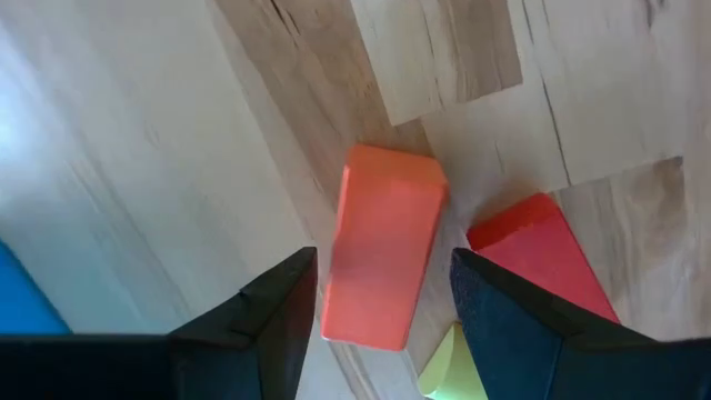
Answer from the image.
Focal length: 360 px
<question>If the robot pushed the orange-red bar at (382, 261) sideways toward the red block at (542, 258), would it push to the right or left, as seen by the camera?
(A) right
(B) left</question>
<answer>A</answer>
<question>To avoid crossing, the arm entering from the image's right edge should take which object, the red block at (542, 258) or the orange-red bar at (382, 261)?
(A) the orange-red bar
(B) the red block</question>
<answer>B</answer>
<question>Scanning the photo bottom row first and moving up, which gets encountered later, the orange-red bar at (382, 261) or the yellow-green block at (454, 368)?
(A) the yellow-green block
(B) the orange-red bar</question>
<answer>B</answer>
